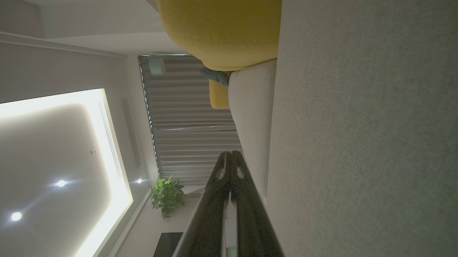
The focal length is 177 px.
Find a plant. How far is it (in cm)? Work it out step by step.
Location: (166, 196)
Edges: (152, 207), (179, 184)
Apparent size = sqrt((179 - 152)**2 + (207 - 184)**2) = 35 px
True size ~ 72.0 cm
Distance from the camera = focal length * true size / apparent size = 177 * 72.0 / 35 = 364.1 cm
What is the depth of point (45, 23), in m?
1.532
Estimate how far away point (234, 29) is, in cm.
46.7
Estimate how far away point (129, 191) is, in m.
3.441
